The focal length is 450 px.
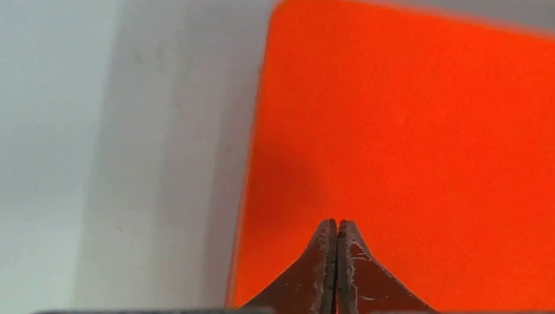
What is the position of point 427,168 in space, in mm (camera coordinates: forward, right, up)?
(176, 61, -5)

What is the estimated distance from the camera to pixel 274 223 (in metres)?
0.170

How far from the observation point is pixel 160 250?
209mm

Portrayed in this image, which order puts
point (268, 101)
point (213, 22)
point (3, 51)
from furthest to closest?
point (213, 22)
point (3, 51)
point (268, 101)

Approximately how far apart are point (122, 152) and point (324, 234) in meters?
0.116

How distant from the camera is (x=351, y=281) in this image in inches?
3.54

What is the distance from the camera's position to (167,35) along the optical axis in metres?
0.217

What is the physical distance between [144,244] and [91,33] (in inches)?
3.70

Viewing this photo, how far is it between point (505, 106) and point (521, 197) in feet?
0.129

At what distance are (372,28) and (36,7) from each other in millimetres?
139

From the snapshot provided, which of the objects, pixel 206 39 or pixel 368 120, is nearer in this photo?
pixel 368 120

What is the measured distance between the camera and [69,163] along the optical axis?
20.3 centimetres

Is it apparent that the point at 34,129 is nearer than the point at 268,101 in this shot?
No

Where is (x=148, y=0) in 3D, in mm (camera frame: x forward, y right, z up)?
(216, -57, 70)

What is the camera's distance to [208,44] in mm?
222

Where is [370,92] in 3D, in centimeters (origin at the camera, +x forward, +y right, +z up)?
(17.5, 3.7, 2.5)

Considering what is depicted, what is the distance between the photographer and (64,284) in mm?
199

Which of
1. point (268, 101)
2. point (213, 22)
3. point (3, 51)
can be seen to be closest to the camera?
point (268, 101)

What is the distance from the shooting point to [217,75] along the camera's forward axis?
22.2 cm

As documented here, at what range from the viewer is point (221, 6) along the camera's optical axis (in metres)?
0.225

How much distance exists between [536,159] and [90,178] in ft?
0.622

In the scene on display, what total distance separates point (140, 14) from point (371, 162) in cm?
12.4

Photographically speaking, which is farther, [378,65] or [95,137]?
[95,137]
